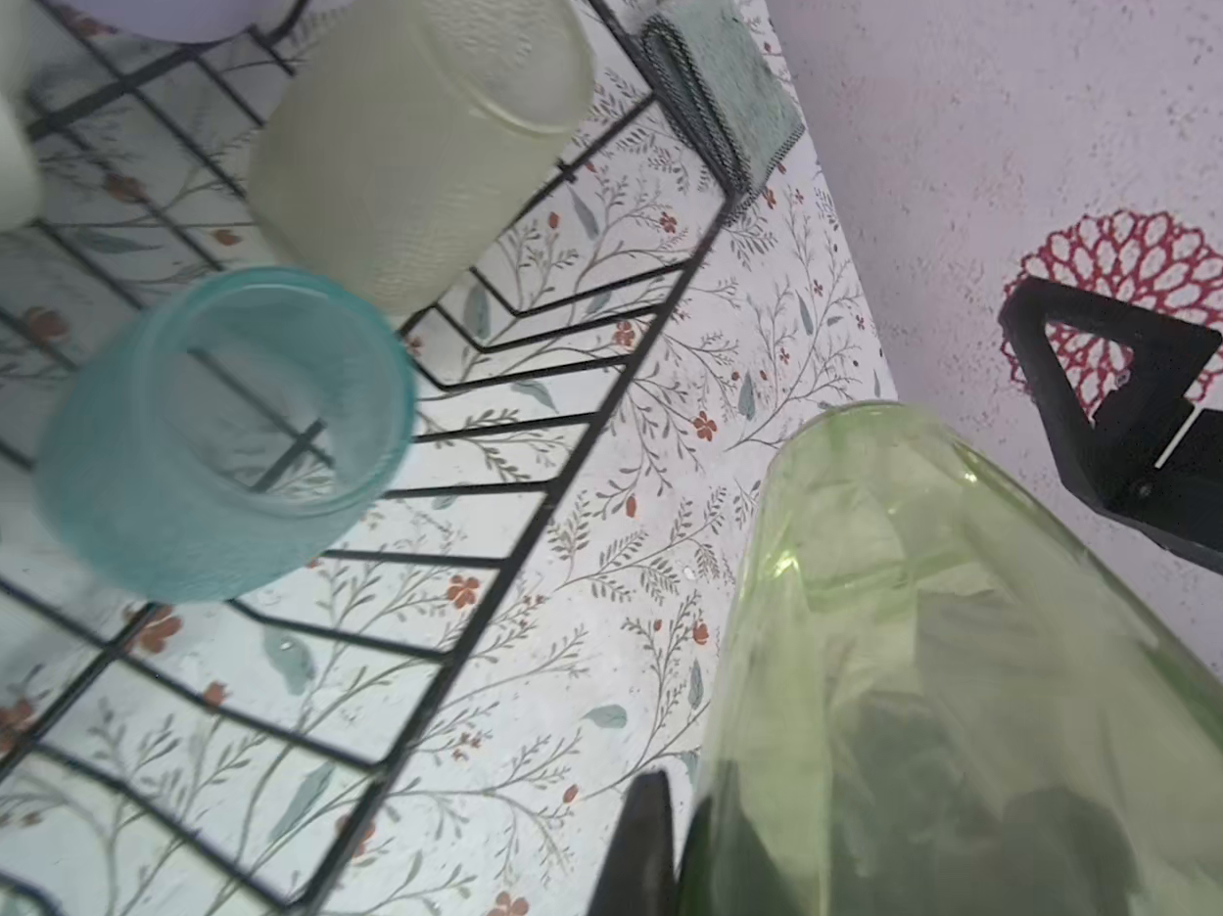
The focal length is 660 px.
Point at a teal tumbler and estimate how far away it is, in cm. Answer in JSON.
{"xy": [193, 478], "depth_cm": 12.7}
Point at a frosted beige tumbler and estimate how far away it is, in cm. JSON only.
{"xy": [434, 107], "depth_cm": 17.4}
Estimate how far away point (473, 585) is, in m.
0.29
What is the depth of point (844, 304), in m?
0.57
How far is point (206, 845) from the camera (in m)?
0.21
